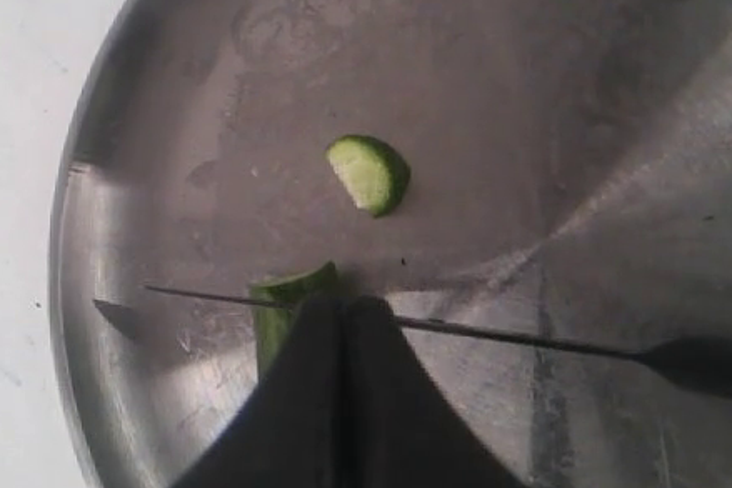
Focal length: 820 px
[INFO] the small cut slice grip opening: 1.8cm
[INFO] sensor-to-thin blade distance: 21.0cm
